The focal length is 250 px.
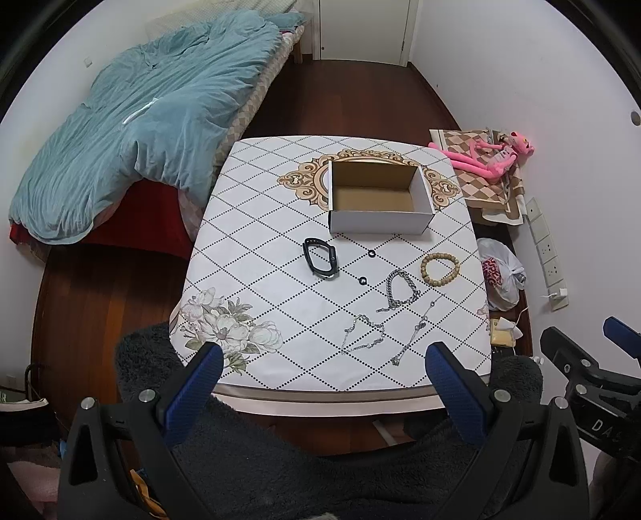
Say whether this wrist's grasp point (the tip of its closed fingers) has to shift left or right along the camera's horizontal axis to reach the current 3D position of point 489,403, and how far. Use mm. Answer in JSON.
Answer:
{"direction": "right", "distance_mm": 58}

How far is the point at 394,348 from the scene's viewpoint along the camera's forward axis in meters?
0.37

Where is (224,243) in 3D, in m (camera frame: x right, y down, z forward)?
(-0.187, -0.054, 0.438)

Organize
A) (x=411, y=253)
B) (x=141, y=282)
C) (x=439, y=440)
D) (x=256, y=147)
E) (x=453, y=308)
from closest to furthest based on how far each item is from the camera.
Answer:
1. (x=439, y=440)
2. (x=453, y=308)
3. (x=411, y=253)
4. (x=256, y=147)
5. (x=141, y=282)

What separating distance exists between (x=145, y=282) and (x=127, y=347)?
28.76 inches

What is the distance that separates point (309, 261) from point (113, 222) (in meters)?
0.67

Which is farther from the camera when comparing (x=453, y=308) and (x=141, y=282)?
(x=141, y=282)

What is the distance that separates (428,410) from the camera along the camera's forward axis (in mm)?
332

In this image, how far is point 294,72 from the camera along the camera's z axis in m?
1.60

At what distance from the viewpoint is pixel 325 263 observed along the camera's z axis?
0.42m

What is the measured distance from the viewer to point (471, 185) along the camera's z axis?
792mm

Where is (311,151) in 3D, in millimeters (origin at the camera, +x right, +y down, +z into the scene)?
(-26, -286, 533)

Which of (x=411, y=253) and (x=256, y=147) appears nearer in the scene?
(x=411, y=253)

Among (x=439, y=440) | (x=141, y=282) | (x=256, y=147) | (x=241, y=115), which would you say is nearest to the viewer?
(x=439, y=440)

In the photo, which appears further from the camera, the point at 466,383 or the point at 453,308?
the point at 453,308

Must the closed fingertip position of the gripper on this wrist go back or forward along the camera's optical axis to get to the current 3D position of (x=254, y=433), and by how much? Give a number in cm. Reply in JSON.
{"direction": "forward", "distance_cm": 15.3}

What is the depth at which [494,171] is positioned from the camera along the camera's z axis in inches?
29.90

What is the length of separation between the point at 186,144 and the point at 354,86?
1655mm

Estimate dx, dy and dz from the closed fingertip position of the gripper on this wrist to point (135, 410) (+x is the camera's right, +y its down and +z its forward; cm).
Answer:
(-6.2, 1.1, -7.7)

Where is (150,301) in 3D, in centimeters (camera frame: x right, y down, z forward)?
(-71.1, 12.1, 83.3)

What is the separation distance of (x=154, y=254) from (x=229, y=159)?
67.2 centimetres

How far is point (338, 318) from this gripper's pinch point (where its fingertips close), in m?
0.26

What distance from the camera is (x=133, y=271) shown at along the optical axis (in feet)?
2.88

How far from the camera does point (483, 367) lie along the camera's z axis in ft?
1.13

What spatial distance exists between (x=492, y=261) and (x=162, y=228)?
3.524 feet

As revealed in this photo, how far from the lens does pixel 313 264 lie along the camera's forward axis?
0.42 meters

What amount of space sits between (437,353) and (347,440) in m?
0.77
